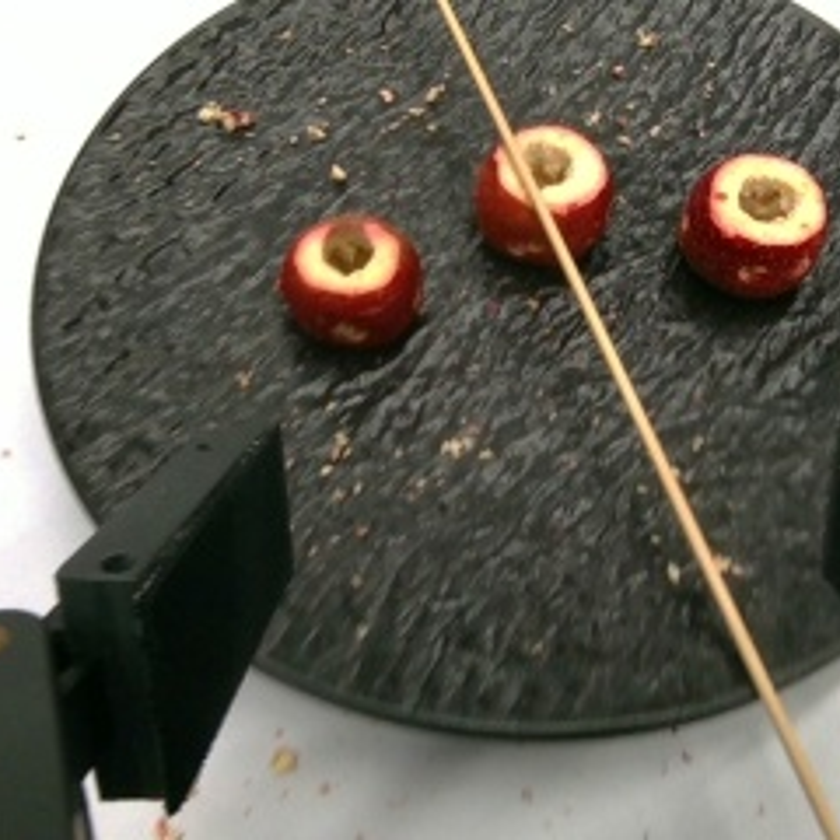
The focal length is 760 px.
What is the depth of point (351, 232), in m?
0.161
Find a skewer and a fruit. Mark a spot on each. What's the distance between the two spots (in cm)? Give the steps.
Skewer: pixel (705, 554), depth ~ 13.6 cm
Fruit: pixel (754, 218), depth ~ 16.6 cm
Difference across the image ~ 7.1 cm
Depth difference = 16.6 - 13.6 = 3.0 cm
Total distance = sqrt(difference across the image**2 + depth difference**2) = sqrt(7.1**2 + 3.0**2) = 7.7 cm
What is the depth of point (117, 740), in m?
0.067
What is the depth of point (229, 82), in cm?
19.2
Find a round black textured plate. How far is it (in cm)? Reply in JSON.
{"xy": [498, 610], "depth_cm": 13.5}
